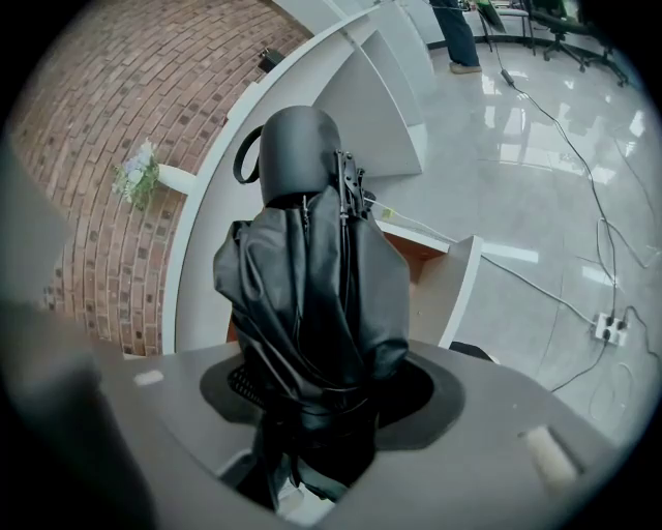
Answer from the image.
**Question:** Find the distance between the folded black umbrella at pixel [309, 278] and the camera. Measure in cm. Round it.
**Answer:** Around 7 centimetres.

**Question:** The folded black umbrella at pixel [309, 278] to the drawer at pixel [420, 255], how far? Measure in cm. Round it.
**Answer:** roughly 25 centimetres

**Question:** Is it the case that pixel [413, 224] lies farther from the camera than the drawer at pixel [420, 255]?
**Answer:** Yes

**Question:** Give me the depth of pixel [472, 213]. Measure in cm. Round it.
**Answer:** I'd estimate 56 centimetres.

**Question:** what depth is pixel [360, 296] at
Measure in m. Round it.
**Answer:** Approximately 0.07 metres.

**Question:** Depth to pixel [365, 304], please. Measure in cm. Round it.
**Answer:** That's 7 centimetres.

